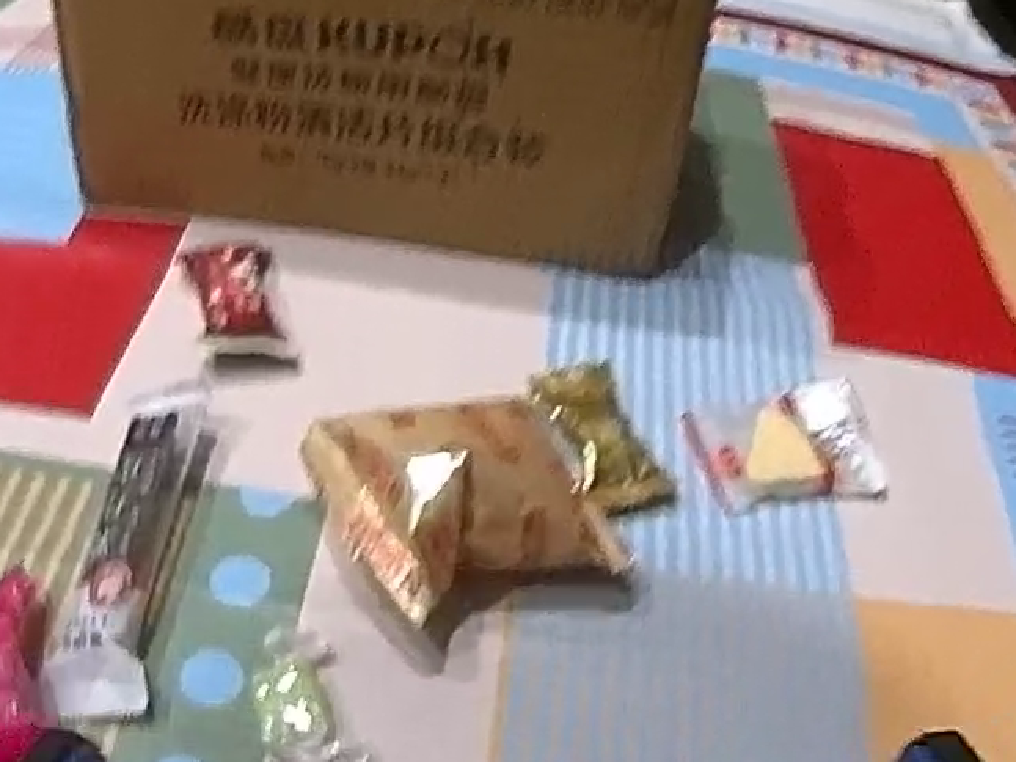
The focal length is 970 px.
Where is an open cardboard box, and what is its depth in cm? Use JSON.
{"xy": [383, 46], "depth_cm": 29.7}
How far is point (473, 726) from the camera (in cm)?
23.9
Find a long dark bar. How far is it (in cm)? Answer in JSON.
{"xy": [146, 527], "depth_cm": 25.1}
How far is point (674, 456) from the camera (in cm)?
30.7
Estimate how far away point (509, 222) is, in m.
0.34
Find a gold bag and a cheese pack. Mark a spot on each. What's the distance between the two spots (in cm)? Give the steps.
Gold bag: at (462, 506), depth ~ 24.3 cm
Cheese pack: at (784, 446), depth ~ 30.2 cm
Difference in the image plane ~ 10.2 cm
Depth difference = 30.2 - 24.3 = 5.9 cm
Distance = sqrt(difference in the image plane**2 + depth difference**2) = sqrt(10.2**2 + 5.9**2) = 11.8 cm
